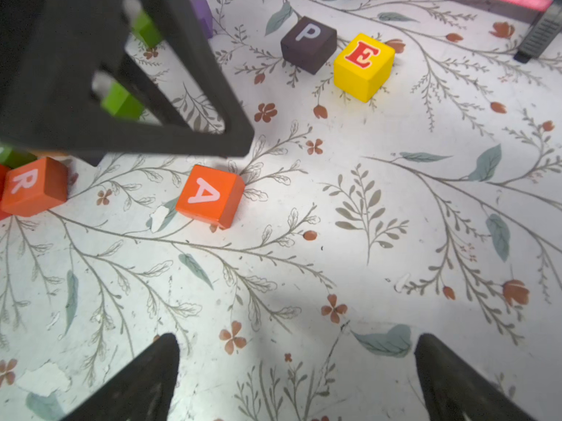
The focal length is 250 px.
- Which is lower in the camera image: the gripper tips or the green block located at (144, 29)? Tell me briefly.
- In the camera image, the gripper tips appear lower than the green block located at (144, 29).
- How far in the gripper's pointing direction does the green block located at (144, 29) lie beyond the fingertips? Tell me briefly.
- 18.2 centimetres in the pointing direction.
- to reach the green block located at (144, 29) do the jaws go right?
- No
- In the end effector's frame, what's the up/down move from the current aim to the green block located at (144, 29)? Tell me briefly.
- Approximately 12.3 centimetres up.
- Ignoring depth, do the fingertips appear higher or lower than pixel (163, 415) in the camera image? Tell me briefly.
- The fingertips are higher in the camera image.
